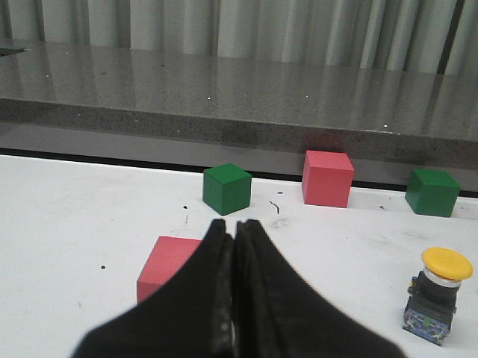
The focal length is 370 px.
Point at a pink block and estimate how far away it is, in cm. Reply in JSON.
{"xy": [327, 175], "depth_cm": 50.1}
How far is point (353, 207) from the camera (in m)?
0.522
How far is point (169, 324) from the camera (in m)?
0.062
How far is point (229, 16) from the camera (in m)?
1.090
